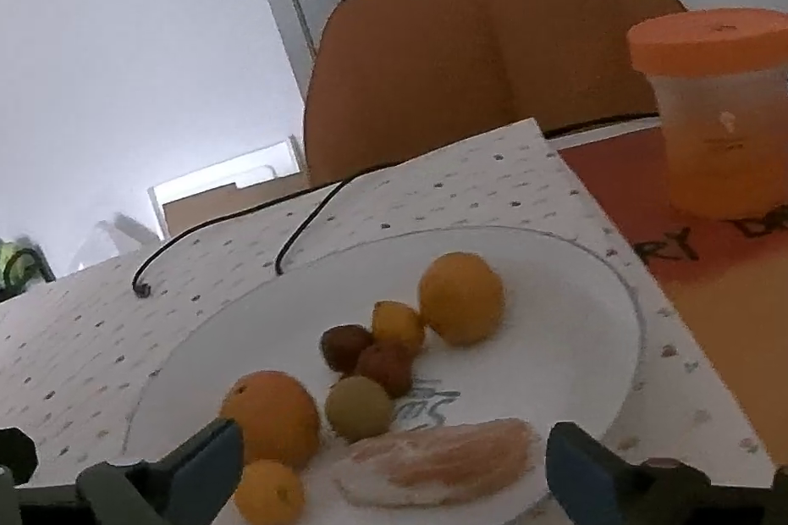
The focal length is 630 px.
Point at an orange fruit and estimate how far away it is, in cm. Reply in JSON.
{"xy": [277, 413], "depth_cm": 22.8}
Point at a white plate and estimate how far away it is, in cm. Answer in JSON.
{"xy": [564, 356], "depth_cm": 23.4}
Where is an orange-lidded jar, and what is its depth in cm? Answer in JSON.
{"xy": [719, 69], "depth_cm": 27.3}
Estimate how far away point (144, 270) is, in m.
0.514
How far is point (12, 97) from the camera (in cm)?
161.2
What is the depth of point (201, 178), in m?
1.740
